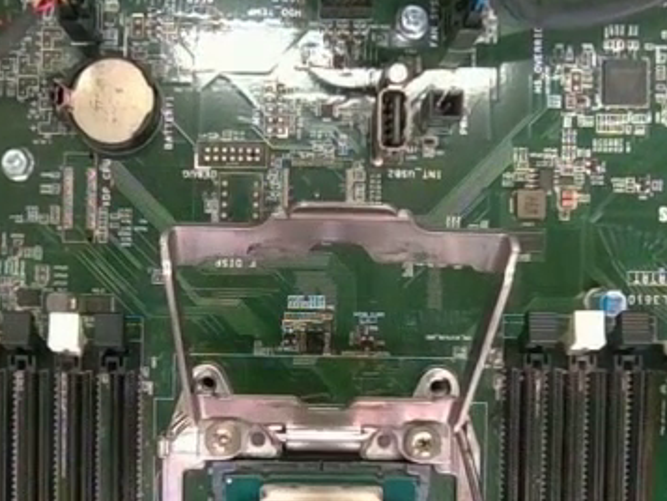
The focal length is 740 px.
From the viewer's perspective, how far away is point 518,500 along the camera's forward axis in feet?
0.57

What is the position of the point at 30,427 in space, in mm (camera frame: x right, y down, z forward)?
(-72, 42, 169)

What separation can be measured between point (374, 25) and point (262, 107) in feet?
0.11

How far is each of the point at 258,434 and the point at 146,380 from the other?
30mm

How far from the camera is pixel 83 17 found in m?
0.17

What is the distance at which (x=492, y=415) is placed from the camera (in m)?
0.18

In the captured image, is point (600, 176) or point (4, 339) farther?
point (600, 176)

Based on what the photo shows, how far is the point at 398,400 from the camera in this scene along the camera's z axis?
174 millimetres

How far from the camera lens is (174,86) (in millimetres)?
180

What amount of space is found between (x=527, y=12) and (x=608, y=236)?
0.183 feet

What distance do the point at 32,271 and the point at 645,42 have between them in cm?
15.8

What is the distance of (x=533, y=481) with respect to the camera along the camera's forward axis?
175 millimetres

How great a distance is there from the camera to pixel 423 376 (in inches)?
6.97

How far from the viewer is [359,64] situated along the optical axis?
7.22 inches

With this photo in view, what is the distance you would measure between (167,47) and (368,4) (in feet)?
0.16

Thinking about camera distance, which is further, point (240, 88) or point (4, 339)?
point (240, 88)

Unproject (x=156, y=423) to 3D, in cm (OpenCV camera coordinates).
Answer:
(-4.2, 4.1, 17.2)

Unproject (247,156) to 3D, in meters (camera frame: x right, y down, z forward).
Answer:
(-0.021, -0.022, 0.180)

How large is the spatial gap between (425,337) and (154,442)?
6.9 cm

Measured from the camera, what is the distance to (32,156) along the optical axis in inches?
6.93
